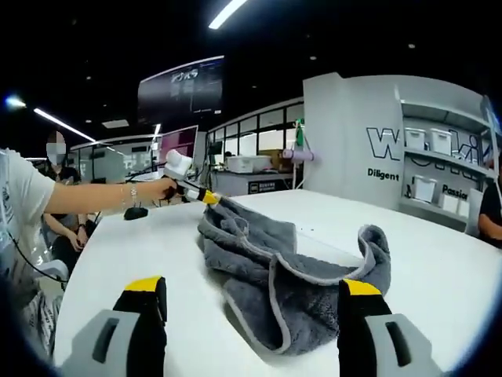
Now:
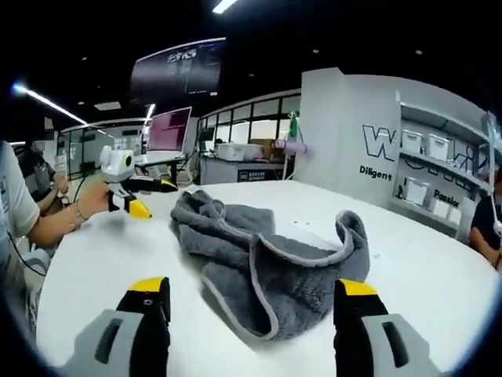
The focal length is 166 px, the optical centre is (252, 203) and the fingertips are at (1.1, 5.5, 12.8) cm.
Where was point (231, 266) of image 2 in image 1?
[251, 283]
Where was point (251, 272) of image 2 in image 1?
[269, 289]
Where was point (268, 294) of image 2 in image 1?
[285, 310]
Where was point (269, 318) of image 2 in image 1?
[282, 333]
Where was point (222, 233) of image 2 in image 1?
[244, 251]
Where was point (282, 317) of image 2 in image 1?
[295, 333]
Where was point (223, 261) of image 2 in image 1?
[243, 278]
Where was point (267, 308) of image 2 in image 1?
[281, 324]
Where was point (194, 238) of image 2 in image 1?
[218, 254]
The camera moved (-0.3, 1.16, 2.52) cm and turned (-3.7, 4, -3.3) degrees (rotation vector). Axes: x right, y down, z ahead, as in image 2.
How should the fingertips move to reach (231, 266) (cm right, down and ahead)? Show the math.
Same point in image 1: (251, 283)
Lens distortion: small
With the camera's turn undone = (251, 283) rotated by (3.7, -4, 3.3) degrees = (235, 270)
Disparity in x = 235 − 231 = 4 px, too small to triangulate
Depth by eye ≈ 19.8 cm
Right of the camera ≈ -2.6 cm
Down from the camera ≈ 8.0 cm
Offset = (right, down, depth) − fingertips = (-2.6, 8.0, 19.8) − (1.1, 5.5, 12.8) = (-3.7, 2.5, 7.0) cm
Would the fingertips close on that exact spot? no
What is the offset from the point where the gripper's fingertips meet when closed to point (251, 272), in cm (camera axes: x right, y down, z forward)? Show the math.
Same point in image 1: (269, 289)
Lens distortion: small
With the camera's turn undone = (269, 289) rotated by (3.7, -4, 3.3) degrees = (253, 276)
Disparity in y = 276 − 272 = 4 px, too small to triangulate
Depth by eye ≈ 17.9 cm
Right of the camera ≈ -0.1 cm
Down from the camera ≈ 7.9 cm
Offset = (right, down, depth) − fingertips = (-0.1, 7.9, 17.9) − (1.1, 5.5, 12.8) = (-1.2, 2.4, 5.1) cm
Would the fingertips close on that exact spot? no
